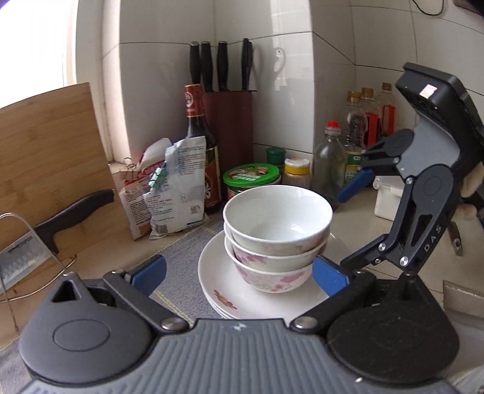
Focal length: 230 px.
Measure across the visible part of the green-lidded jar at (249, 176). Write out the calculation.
True span ≈ 10.1 cm
Edges: (226, 185), (278, 167)
Apparent span = √((278 − 226)² + (185 − 167)²) = 55 px
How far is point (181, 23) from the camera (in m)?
0.365
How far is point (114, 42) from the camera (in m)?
0.298
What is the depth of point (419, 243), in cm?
11.7
